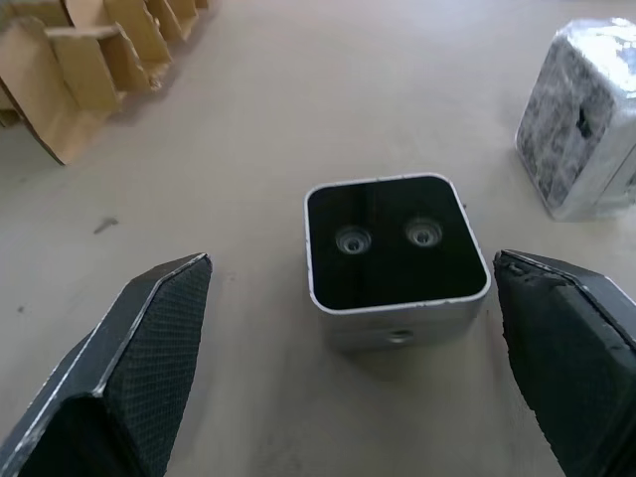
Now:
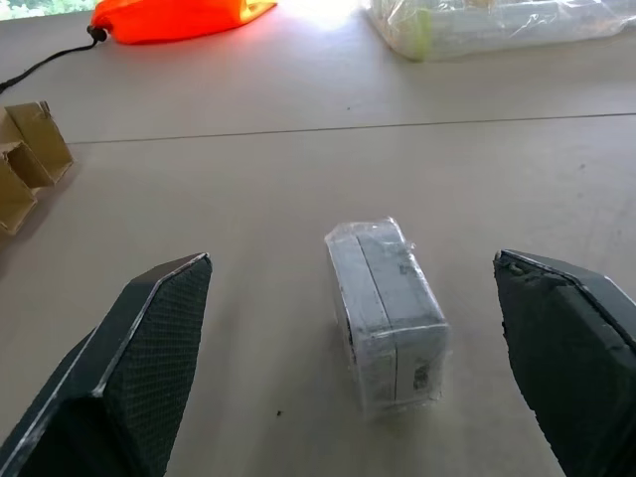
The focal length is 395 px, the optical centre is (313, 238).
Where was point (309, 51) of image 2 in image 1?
out of view
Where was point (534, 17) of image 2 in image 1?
out of view
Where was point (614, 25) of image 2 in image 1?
out of view
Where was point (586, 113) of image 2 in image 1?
out of view
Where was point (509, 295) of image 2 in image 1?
on the gripper
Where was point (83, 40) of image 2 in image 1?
out of view
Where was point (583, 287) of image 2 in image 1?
on the gripper
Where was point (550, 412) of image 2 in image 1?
on the gripper
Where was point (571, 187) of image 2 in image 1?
out of view
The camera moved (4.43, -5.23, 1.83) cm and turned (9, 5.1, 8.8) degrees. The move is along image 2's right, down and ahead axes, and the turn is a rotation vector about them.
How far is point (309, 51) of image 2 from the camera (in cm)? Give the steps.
Same point in image 1: out of view, so can't triangulate
Depth ~ 35.5 cm
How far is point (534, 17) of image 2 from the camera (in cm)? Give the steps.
Same point in image 1: out of view, so can't triangulate
Depth ~ 25.2 cm
